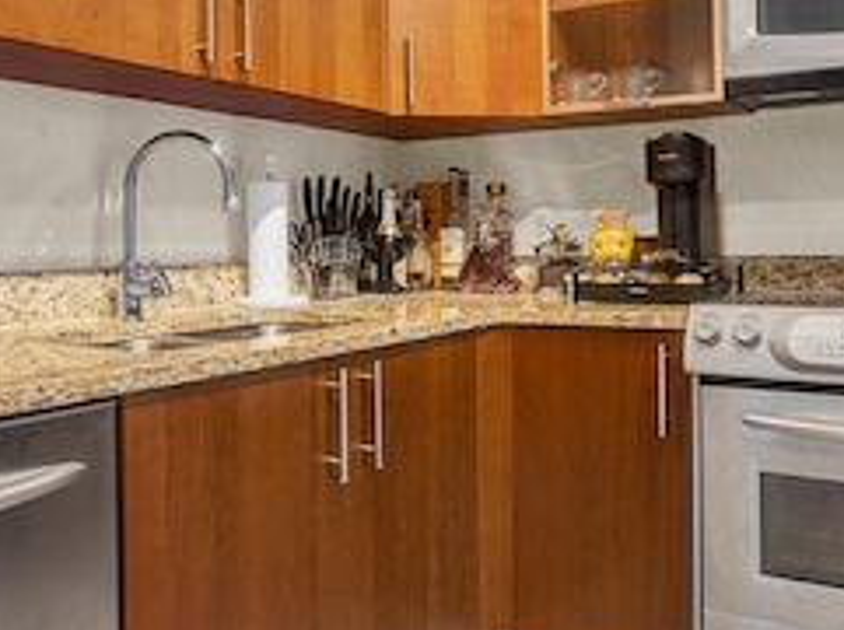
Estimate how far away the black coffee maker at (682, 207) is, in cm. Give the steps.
Edge pixels: (682, 130), (689, 266)
Real size ≈ 35.5 cm
Size in pixels = √((689 - 682)² + (266 - 130)²) = 136 px
Focal length ≈ 900 px
Depth = focal length × real size / size in pixels = 900 × 35.5 / 136 = 234.9 cm
